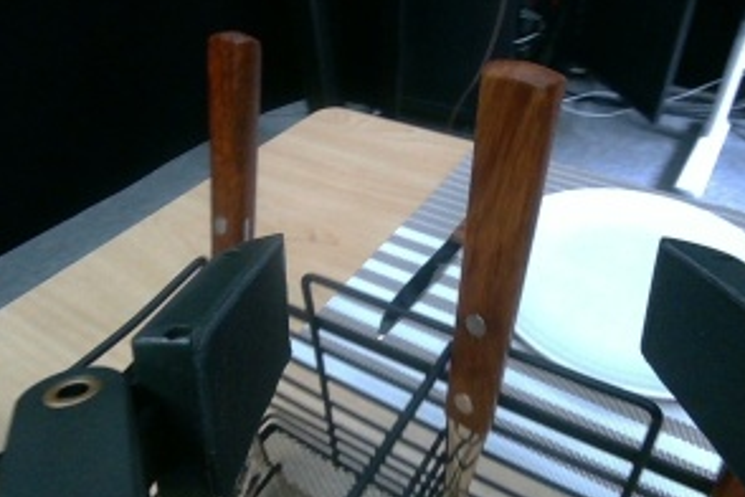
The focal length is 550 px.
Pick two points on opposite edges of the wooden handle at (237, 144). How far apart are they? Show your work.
Actual span ≈ 1.4 cm
Endpoints: (211, 144), (254, 144)
Apparent span = 254 - 211 = 43 px
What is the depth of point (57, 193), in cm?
117.4
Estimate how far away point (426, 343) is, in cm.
34.8
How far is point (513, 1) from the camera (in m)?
1.380
